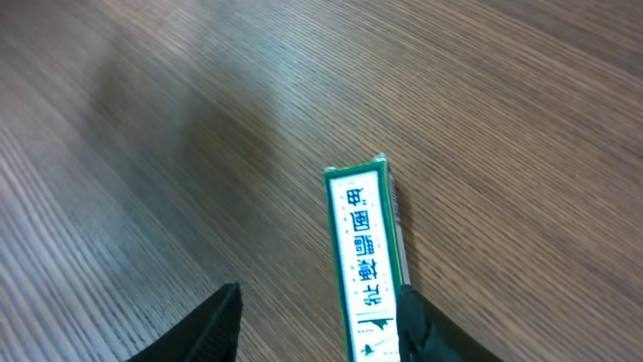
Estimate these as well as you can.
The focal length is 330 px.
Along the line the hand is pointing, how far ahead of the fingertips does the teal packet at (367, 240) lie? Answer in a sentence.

Ignoring sideways offset, the teal packet at (367, 240) is ahead of the fingertips along the gripper's pointing direction by 0.051 m.

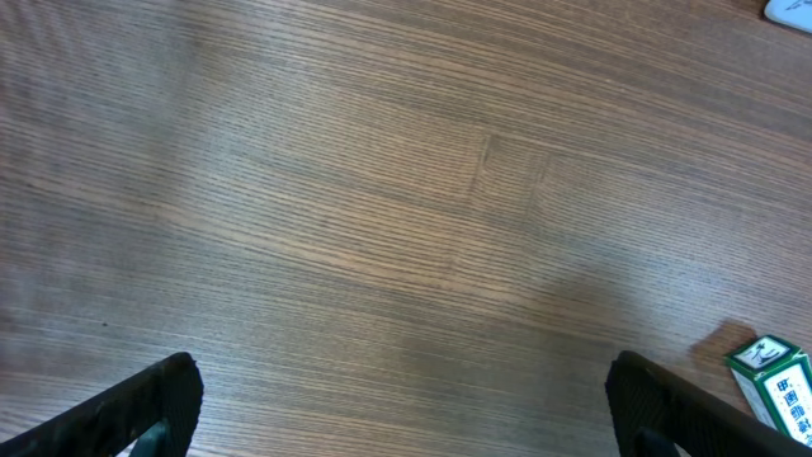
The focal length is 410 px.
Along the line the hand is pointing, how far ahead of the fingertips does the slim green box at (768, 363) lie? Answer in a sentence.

Ignoring sideways offset, the slim green box at (768, 363) is ahead of the fingertips along the gripper's pointing direction by 0.119 m.

